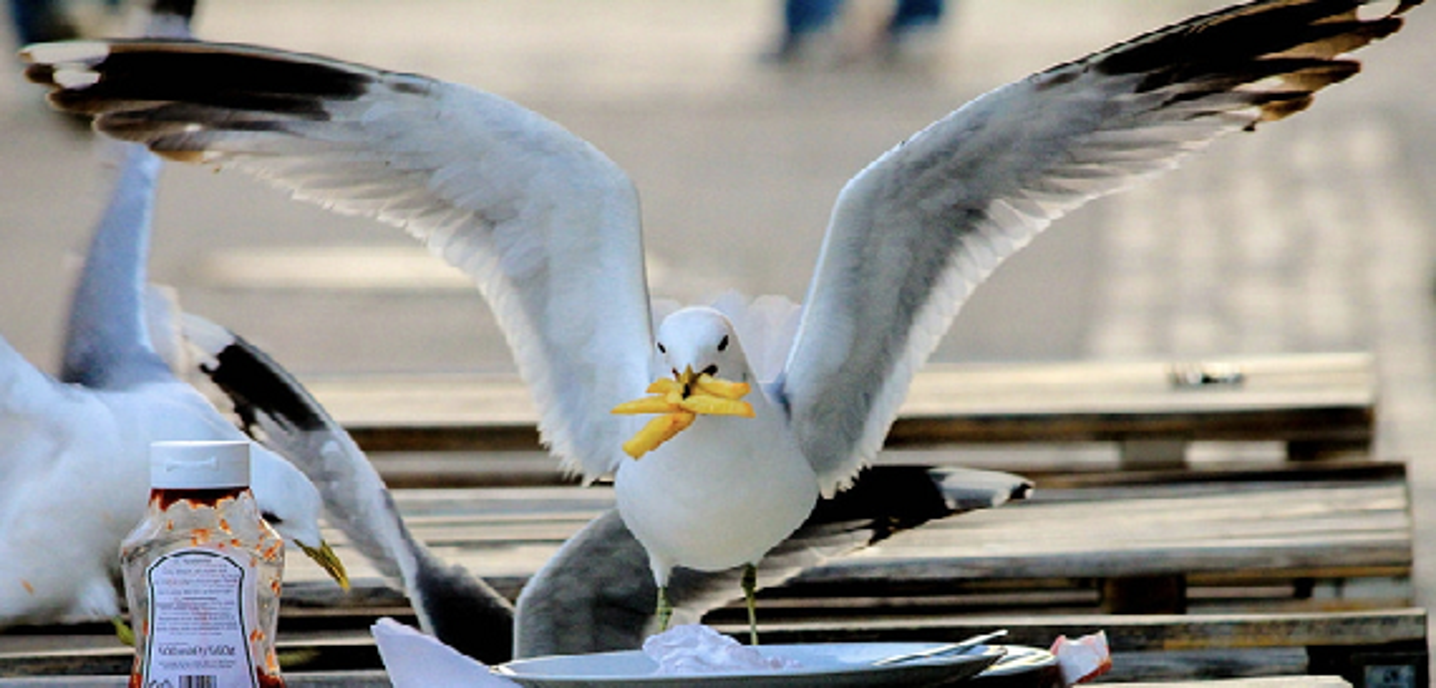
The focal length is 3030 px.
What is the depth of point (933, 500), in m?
2.209
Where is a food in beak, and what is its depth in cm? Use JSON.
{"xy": [681, 407], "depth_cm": 179.1}
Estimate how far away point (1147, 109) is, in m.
2.100
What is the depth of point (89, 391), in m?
2.098
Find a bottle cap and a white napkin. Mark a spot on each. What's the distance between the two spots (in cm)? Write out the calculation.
Bottle cap: pixel (197, 464), depth ≈ 141.7 cm
White napkin: pixel (429, 661), depth ≈ 153.9 cm
Offset across the image ≈ 14.3 cm
Depth offset = 153.9 - 141.7 = 12.2 cm
Distance = √(offset across the image² + depth offset²) = √(14.3² + 12.2²) = 18.8 cm
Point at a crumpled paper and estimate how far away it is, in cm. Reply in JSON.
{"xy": [706, 653], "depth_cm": 153.2}
